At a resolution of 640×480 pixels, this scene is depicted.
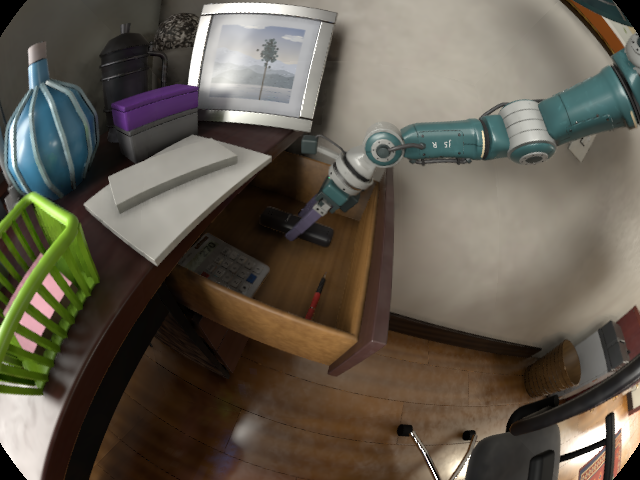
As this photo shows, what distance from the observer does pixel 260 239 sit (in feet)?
1.436

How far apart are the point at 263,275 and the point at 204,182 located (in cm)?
19.6

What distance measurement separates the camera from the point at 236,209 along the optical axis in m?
0.481

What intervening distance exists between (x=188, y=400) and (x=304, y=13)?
109.9 cm

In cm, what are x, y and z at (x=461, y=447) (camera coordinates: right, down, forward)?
(62.6, 91.8, 56.6)

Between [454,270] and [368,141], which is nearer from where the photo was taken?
[368,141]

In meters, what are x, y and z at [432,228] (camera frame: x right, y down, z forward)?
(0.307, -0.031, 0.571)

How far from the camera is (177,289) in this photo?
271mm

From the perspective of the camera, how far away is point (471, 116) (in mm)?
356

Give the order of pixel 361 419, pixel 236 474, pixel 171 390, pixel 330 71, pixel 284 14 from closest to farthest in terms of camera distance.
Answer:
pixel 284 14, pixel 330 71, pixel 236 474, pixel 171 390, pixel 361 419

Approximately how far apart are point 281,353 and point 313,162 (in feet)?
2.285

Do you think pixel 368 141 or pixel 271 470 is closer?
pixel 368 141

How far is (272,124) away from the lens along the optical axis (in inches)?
14.53

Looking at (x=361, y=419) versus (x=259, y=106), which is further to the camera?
(x=361, y=419)

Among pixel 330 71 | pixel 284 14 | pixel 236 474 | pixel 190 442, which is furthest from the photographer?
pixel 190 442

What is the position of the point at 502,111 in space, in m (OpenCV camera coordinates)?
(0.248, -0.174, 0.204)

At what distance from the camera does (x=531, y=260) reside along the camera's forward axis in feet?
1.715

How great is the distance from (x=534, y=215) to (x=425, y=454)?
852 millimetres

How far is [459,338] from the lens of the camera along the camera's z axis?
88.2cm

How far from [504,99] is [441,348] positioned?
3.477 ft

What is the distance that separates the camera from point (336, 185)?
1.113ft

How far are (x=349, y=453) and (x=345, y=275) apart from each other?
0.711 meters

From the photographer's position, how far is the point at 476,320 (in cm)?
79.0
